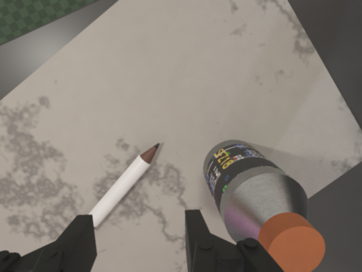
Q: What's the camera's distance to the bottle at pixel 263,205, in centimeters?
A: around 14.2 cm
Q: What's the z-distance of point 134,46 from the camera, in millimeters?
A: around 208 mm
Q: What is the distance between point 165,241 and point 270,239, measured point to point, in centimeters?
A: around 15.3 cm
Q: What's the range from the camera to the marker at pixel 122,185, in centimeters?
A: around 22.2 cm
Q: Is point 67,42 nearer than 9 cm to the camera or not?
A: no
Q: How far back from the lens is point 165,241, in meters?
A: around 0.254 m
